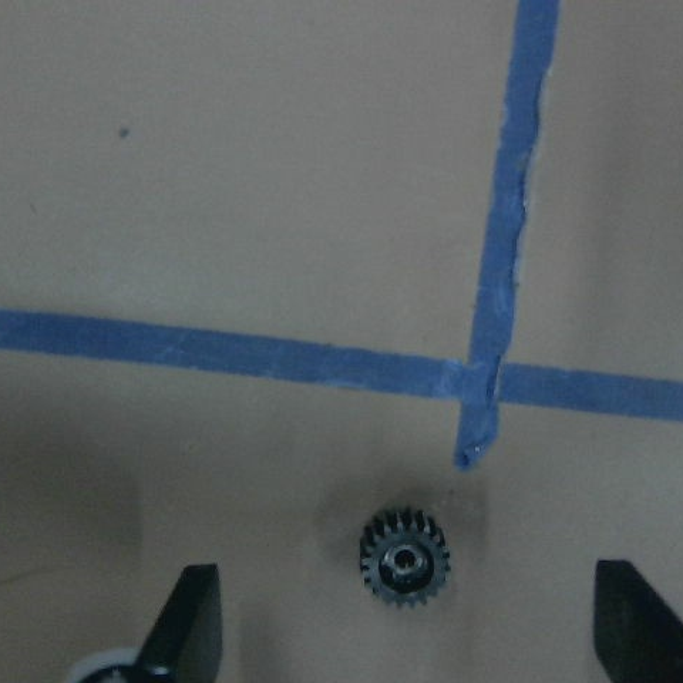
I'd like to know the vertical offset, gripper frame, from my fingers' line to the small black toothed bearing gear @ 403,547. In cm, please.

up by 0.9

